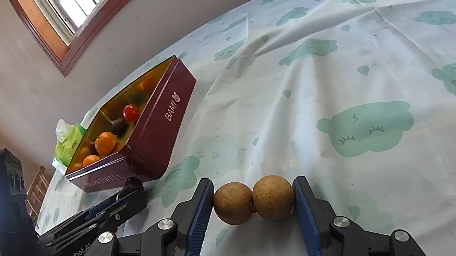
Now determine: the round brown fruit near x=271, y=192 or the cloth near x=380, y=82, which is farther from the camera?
cloth

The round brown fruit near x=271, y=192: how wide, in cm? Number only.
2.1

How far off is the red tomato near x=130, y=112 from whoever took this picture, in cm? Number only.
30.8

